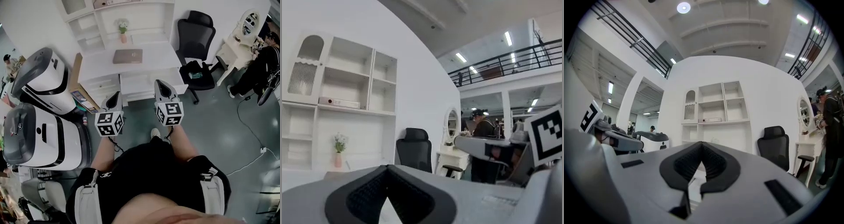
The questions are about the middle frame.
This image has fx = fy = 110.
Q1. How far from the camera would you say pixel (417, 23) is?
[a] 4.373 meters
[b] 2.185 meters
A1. a

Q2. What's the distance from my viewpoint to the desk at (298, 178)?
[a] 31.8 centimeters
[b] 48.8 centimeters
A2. a

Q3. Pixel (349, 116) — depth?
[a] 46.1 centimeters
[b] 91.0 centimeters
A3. b

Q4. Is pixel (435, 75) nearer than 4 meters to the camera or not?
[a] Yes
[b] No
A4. a

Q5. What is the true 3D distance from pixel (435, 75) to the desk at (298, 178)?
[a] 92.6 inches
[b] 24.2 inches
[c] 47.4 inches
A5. a

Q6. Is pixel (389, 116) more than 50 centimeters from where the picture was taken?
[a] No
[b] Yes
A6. b

